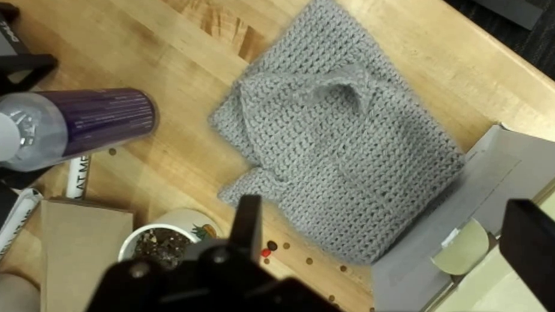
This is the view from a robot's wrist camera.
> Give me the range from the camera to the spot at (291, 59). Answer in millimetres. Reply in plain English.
From the lens, the spot at (291, 59) is about 363 millimetres away.
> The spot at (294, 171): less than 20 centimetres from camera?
No.
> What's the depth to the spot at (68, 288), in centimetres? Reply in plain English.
In camera coordinates, the spot at (68, 288) has a depth of 42.1 centimetres.
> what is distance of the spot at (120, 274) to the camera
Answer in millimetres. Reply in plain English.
The spot at (120, 274) lies at roughly 104 millimetres from the camera.
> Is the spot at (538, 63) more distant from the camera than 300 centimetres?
No.
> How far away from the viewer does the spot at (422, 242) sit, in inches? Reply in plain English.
Looking through the camera, the spot at (422, 242) is about 12.4 inches away.
